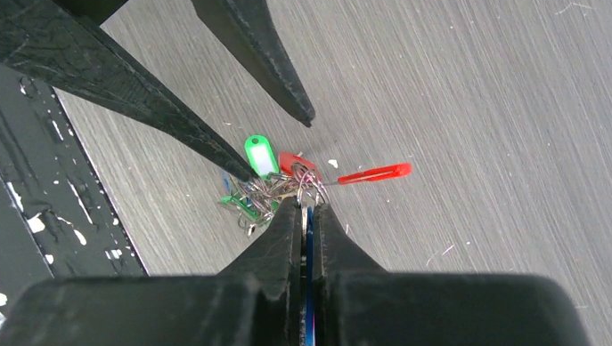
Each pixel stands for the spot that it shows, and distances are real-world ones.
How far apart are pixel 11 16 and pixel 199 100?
0.27 m

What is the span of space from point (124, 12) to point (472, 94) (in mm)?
348

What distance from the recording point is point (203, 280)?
0.04 meters

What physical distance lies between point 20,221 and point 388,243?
318mm

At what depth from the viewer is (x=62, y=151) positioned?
317 mm

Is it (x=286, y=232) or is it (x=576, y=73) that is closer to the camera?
(x=286, y=232)

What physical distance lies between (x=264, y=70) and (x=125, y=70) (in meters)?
0.04

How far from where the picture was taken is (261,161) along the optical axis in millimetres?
342

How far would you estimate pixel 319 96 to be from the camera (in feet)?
1.21

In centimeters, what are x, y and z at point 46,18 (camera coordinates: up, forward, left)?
(3.3, 8.2, 5.5)

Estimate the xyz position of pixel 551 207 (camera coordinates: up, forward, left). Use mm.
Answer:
(-40, 430, -281)

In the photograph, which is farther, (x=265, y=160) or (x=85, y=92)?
(x=265, y=160)

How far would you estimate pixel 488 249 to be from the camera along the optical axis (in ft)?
1.35

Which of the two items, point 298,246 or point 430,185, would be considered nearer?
point 298,246

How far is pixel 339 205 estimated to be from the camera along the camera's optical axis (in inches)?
14.64

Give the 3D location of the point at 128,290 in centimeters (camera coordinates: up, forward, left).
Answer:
(-1.0, 3.5, 1.6)

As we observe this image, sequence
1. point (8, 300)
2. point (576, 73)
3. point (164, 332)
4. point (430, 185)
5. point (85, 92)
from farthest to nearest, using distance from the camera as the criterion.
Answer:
point (576, 73) → point (430, 185) → point (8, 300) → point (85, 92) → point (164, 332)

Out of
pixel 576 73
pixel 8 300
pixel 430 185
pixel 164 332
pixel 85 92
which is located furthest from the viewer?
pixel 576 73

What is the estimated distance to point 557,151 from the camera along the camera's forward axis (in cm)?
43.2

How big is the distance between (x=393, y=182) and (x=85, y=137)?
0.28 m

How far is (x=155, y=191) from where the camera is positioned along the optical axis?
0.33 meters

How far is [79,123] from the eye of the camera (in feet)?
1.05

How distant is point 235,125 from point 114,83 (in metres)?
0.25
